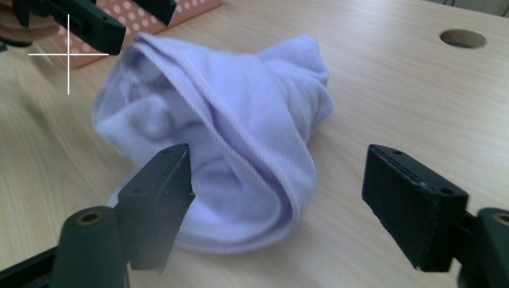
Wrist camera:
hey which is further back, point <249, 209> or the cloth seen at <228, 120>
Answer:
Point <249, 209>.
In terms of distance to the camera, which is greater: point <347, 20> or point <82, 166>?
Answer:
Point <347, 20>.
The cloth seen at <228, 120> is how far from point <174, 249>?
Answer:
0.112 m.
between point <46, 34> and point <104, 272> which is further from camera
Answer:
Point <46, 34>.
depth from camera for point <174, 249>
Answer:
0.184 m.
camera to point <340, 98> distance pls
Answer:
0.271 m.
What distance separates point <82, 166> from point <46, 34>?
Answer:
0.119 m.
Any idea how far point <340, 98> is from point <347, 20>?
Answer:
0.183 m.
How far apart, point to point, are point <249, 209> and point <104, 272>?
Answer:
0.116 m.
